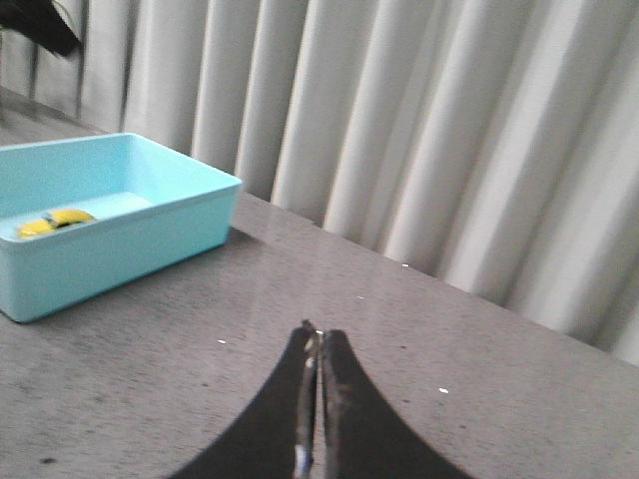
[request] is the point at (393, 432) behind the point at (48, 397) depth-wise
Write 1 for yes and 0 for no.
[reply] 0
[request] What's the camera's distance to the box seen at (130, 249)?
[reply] 0.563m
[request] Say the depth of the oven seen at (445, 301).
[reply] no oven visible
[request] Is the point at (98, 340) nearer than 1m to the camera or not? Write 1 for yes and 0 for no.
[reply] 1
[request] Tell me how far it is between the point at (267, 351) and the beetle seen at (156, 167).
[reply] not visible
